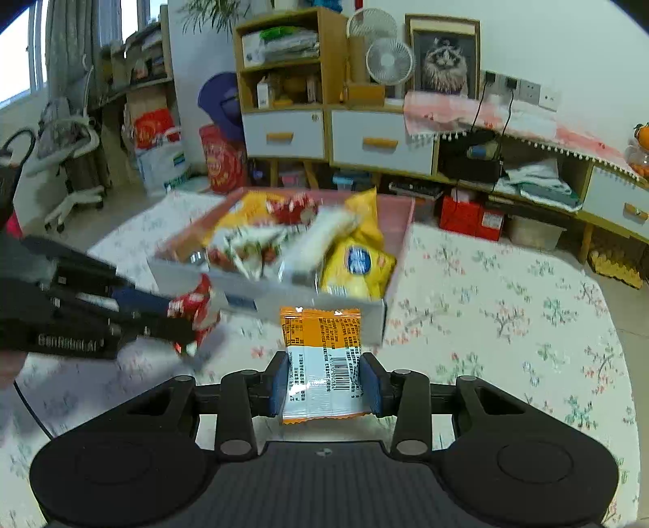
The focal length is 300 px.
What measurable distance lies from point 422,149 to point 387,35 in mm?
536

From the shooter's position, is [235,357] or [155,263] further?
[155,263]

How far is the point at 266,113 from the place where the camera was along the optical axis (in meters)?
1.021

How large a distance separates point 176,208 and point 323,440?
1.611 ft

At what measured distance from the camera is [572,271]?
304 mm

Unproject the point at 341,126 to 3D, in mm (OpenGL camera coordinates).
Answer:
(55, 562, -951)

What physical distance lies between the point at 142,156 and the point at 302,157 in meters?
1.006

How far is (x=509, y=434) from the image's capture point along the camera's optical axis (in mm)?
53

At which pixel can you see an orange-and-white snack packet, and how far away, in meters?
(320, 353), 0.146 meters

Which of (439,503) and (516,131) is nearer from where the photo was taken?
(439,503)

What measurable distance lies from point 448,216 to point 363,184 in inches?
12.67

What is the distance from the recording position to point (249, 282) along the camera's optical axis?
23.9cm

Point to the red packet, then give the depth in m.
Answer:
[194,308], 0.189 m

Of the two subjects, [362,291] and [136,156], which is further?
[136,156]

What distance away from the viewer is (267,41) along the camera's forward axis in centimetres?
83.8

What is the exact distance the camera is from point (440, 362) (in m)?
0.222

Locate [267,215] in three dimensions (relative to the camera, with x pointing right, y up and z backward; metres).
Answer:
(-0.068, 0.084, -0.340)

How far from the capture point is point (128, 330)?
13.7 cm

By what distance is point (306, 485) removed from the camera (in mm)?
45
